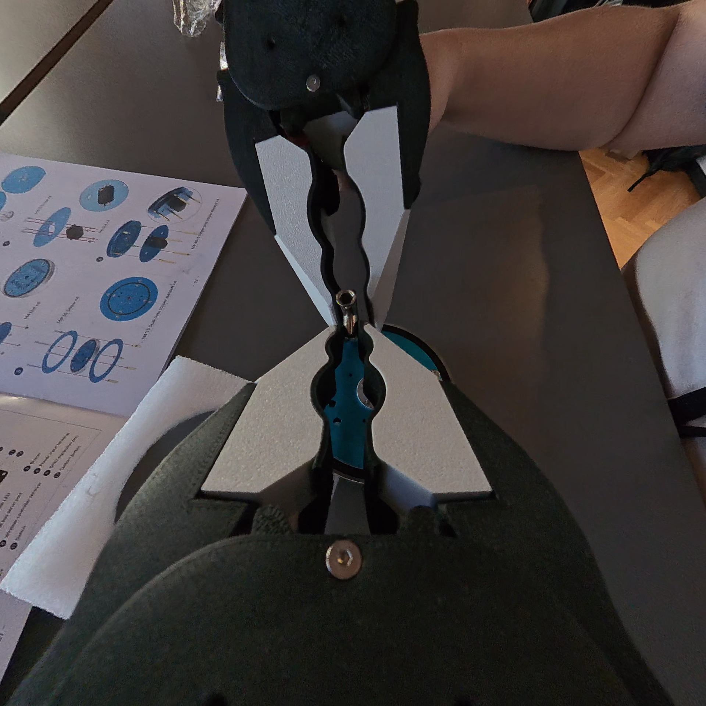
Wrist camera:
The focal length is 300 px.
Report the depth value at point (699, 402). Report lengths in m. -> 0.186m
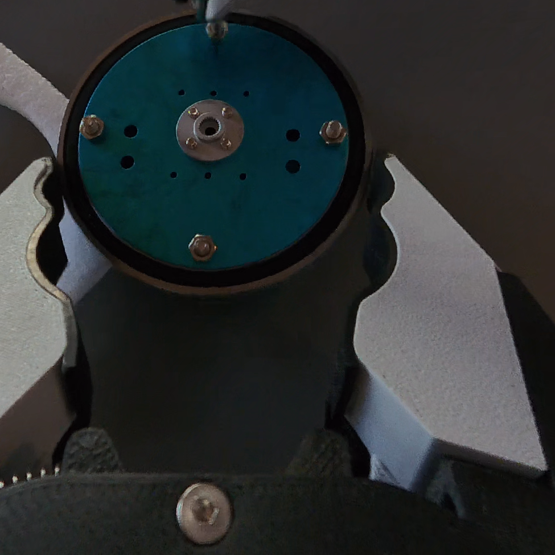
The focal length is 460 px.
Report the depth value at point (18, 449). Report lengths in m. -> 0.067m
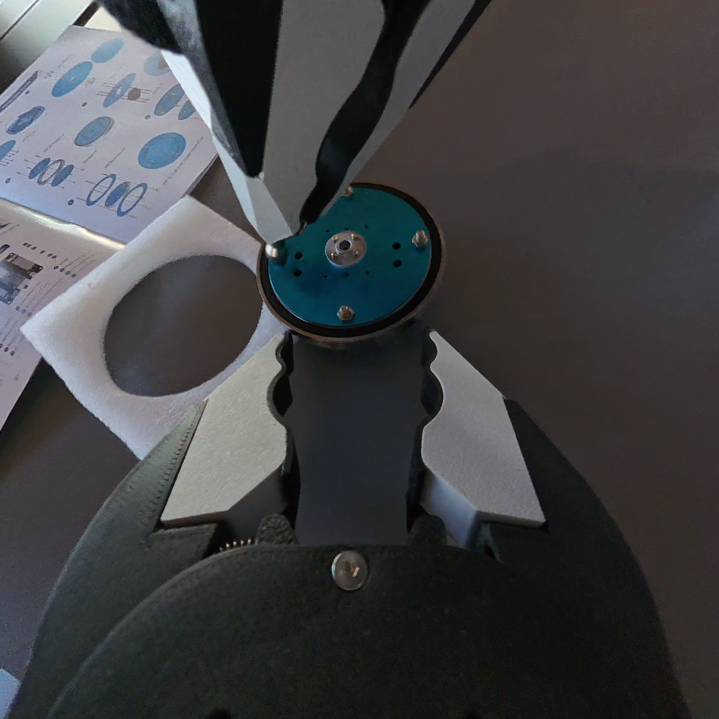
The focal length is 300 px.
Report the depth value at point (443, 647). Report lengths in m. -> 0.042m
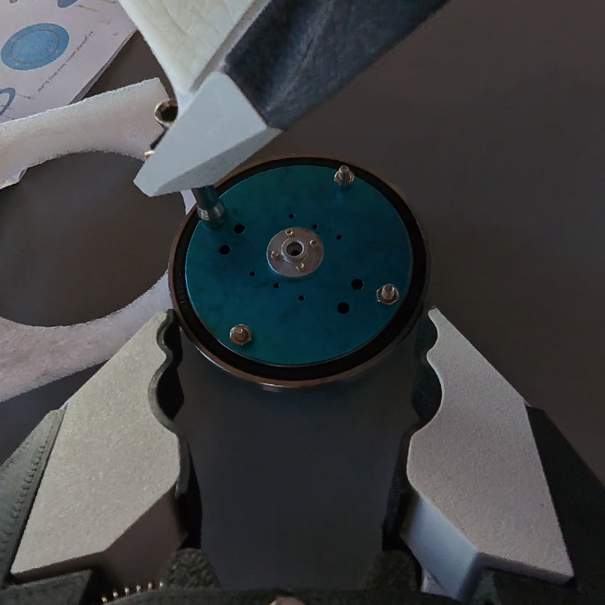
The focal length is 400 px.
Report the depth value at point (600, 201). Report lengths in m. -> 0.175m
